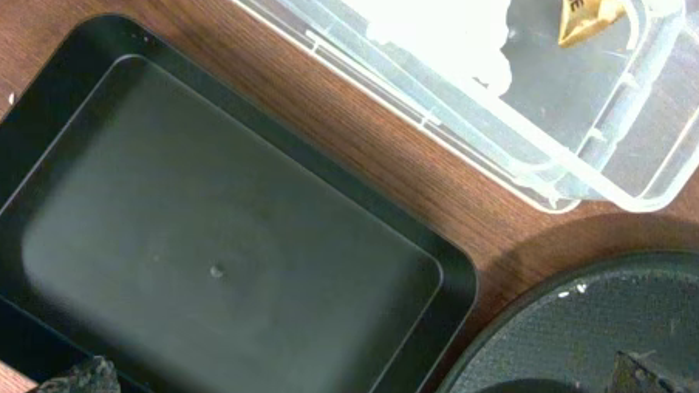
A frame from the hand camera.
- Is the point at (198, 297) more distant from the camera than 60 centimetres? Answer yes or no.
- no
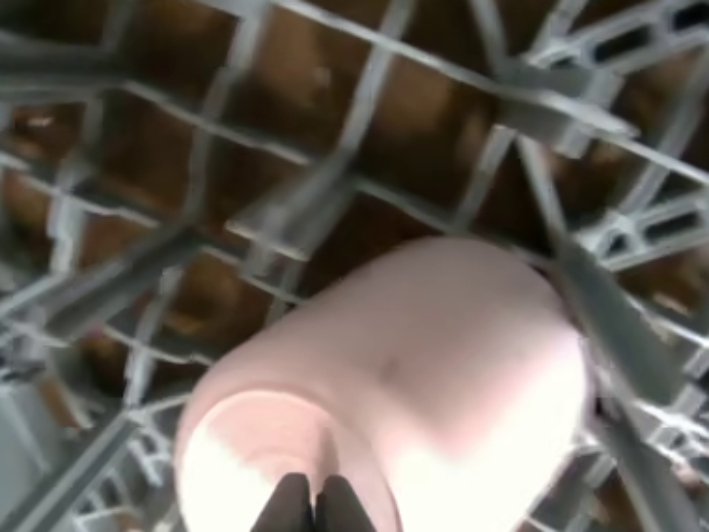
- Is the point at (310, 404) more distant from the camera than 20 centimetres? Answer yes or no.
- no
